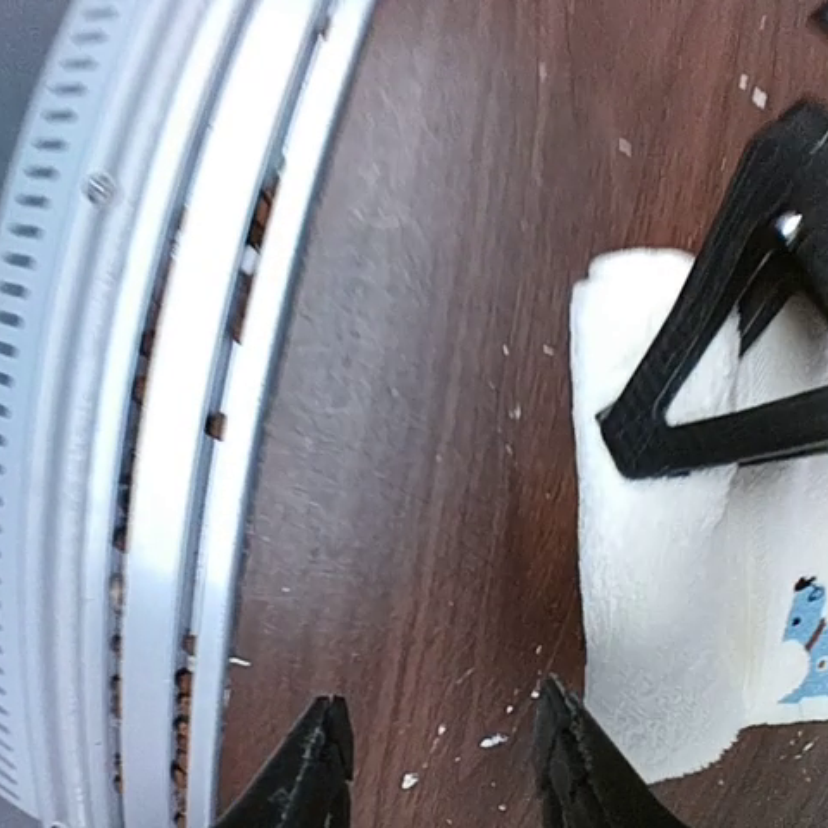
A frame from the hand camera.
does the tool need to go right to center on the white towel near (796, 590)
(A) No (B) Yes
B

Determine if the end effector, advanced 0.025 metres along its pointing direction, would still be short of the white towel.
(A) Yes (B) No
A

